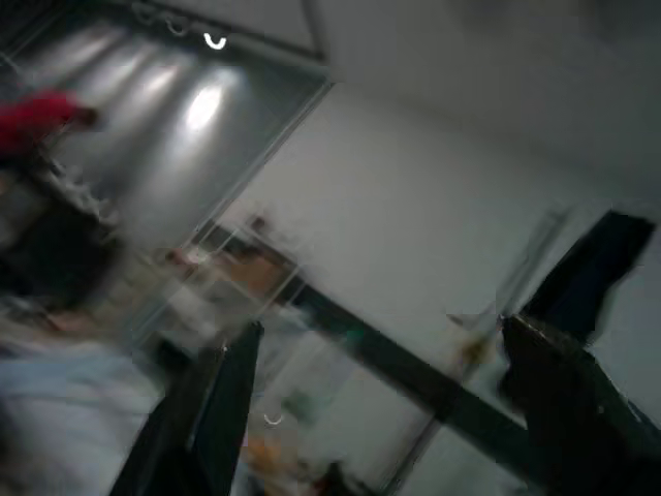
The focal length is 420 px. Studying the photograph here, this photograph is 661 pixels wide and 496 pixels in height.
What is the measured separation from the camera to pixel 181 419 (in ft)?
0.230

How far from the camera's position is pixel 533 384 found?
9.2 cm

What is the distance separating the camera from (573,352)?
8.8 centimetres

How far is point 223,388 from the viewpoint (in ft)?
0.269

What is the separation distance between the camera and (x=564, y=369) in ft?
0.280

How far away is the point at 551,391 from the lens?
0.087 metres

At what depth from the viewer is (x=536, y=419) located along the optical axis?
0.090 meters

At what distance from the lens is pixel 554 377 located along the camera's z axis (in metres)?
0.087
